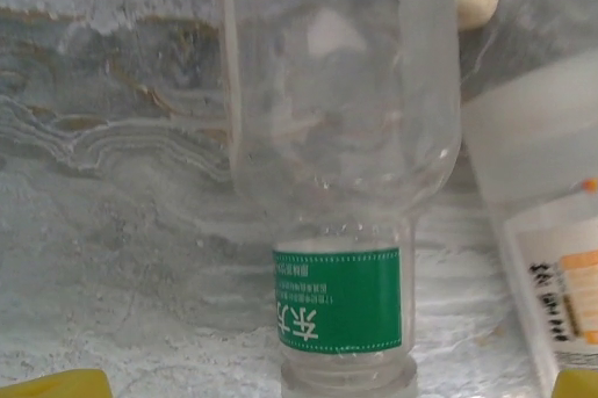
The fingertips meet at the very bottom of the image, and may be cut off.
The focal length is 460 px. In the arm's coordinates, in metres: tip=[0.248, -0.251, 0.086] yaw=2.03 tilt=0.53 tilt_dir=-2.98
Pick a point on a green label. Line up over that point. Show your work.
Green label: pixel (339, 301)
Spot straight below the gripper: (312, 362)
Gap right in the picture ≈ 0.007 m
Gap up in the picture ≈ 0.017 m
Picture right, in the arm's axes = (cos(yaw), sin(yaw)) = (cos(2.03), sin(2.03)) = (-0.443, 0.896)
Picture up, in the arm's axes = (-sin(yaw), cos(yaw)) = (-0.896, -0.443)
Move = gap right · picture right + gap up · picture up = 0.007 · (-0.443, 0.896) + 0.017 · (-0.896, -0.443) = (-0.018, -0.001) m
Target = tip + move = (0.248, -0.251) + (-0.018, -0.001) = (0.230, -0.252) m
Distance to move = √((-0.018)² + (-0.001)²) = 0.018 m
Already lined up (within 0.02 m)? 0.018 < 0.02, so yes
